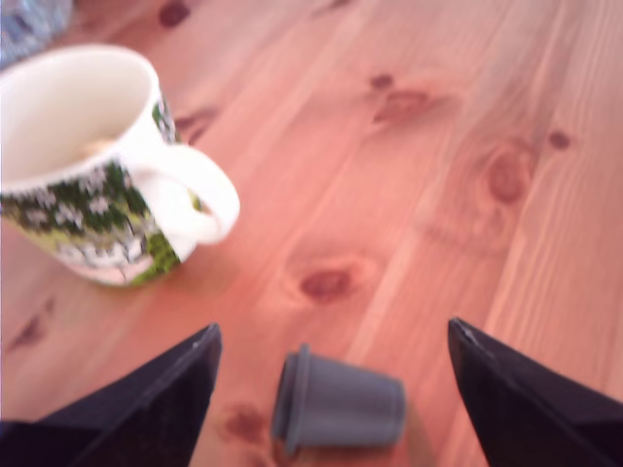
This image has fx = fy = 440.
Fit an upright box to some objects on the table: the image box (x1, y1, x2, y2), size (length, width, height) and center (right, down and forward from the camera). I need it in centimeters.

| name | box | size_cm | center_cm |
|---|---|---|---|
| gray plastic cup | [272, 344, 406, 454] | [4.3, 3.0, 2.7] | [1.1, 6.3, 15.4] |

